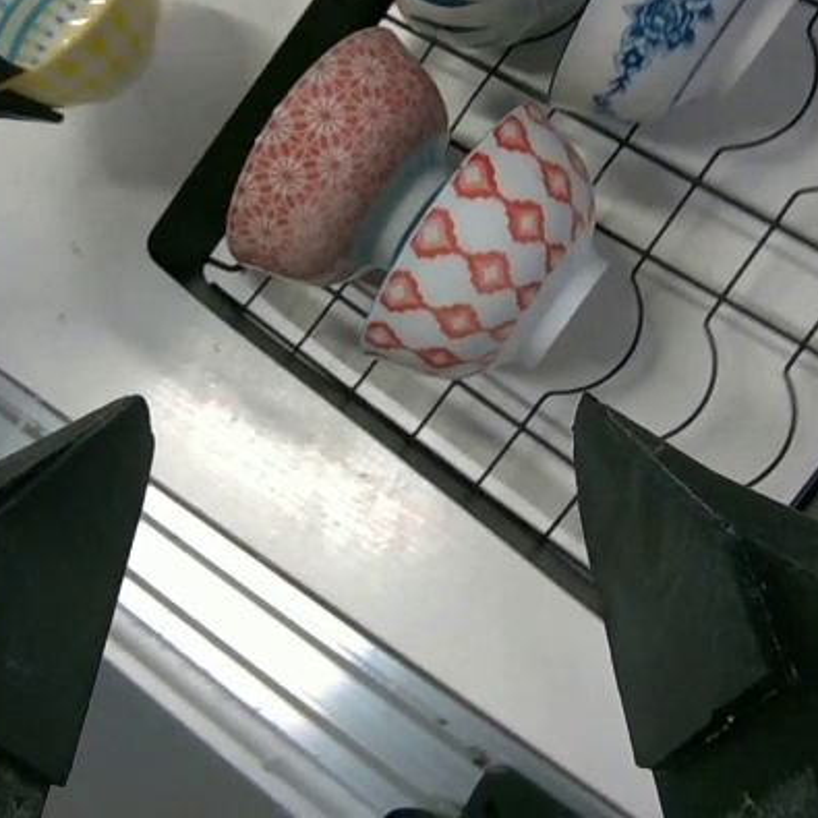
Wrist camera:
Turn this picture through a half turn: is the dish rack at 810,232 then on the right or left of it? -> left
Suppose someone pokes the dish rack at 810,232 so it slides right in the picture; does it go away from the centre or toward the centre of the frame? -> away from the centre
